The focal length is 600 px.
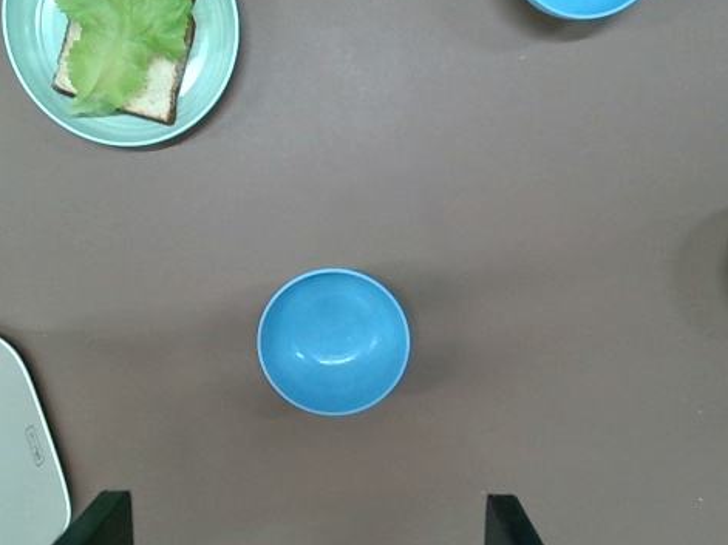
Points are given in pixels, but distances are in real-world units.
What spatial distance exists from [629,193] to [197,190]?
0.407 meters

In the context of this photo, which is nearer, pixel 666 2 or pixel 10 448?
pixel 10 448

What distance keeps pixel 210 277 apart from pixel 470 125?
28.1 cm

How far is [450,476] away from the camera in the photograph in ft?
2.005

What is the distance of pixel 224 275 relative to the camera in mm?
567

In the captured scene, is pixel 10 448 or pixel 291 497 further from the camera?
pixel 291 497

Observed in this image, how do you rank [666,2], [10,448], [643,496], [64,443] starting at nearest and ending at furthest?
[10,448] < [666,2] < [64,443] < [643,496]

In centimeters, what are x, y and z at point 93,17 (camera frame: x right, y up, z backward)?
(-22.6, 21.3, -49.4)

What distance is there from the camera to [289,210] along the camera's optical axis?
1.838 feet

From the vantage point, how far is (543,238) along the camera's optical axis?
57.6 centimetres

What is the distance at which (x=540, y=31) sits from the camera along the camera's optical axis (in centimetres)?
54.5

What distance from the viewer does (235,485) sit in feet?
1.977

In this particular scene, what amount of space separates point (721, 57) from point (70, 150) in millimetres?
604

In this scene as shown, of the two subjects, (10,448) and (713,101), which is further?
(713,101)

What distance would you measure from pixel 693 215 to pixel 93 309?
0.583m

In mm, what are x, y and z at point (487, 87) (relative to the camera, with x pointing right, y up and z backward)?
(113, 169, -551)

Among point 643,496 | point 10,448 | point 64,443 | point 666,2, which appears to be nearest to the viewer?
point 10,448

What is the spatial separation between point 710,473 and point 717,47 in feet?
1.389

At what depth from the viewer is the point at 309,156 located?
1.814 ft

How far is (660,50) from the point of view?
0.553 metres

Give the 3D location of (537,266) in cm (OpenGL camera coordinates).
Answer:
(16.6, 0.6, -58.0)

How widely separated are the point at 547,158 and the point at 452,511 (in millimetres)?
368

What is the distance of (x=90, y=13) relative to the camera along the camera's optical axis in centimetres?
49.3
